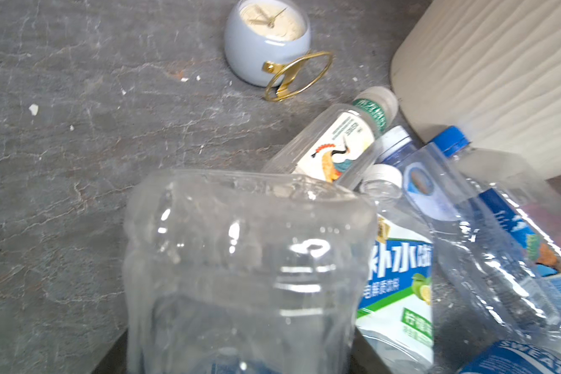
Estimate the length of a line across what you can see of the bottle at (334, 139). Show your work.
Real size ≈ 4.3 cm
Edge pixels: (315, 118), (353, 161)
Size in the image = sqrt((353 - 315)^2 + (161 - 118)^2) = 57 px
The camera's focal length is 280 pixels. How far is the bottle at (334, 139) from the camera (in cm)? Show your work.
Depth = focal length * real size / size in the image = 280 * 4.3 / 57 = 21.1 cm
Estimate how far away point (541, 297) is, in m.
0.203
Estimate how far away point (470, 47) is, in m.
0.257
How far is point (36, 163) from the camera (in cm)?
21.7
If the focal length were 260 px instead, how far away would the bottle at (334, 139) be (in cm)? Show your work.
Depth = focal length * real size / size in the image = 260 * 4.3 / 57 = 19.6 cm
